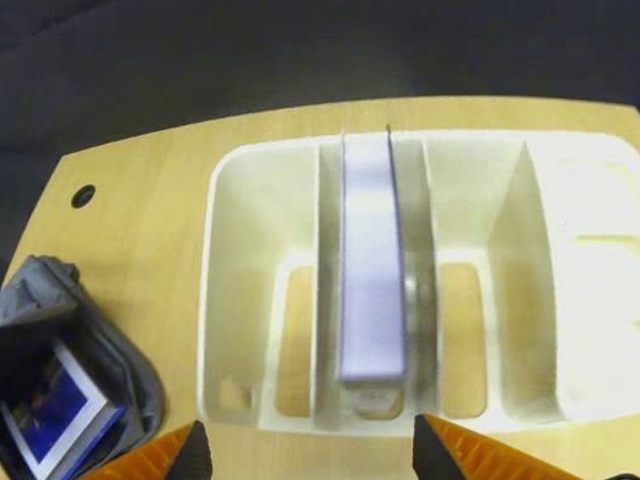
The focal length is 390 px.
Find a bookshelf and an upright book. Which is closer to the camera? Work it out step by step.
Bookshelf: at (598, 286), depth ≈ 20.6 cm
Upright book: at (370, 274), depth ≈ 17.0 cm
Compare the depths: 17.0 < 20.6
Closer: upright book
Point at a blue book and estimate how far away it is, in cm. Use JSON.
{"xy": [58, 415], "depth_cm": 36.1}
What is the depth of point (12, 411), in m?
0.382
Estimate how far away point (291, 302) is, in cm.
41.4
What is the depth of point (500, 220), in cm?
32.6
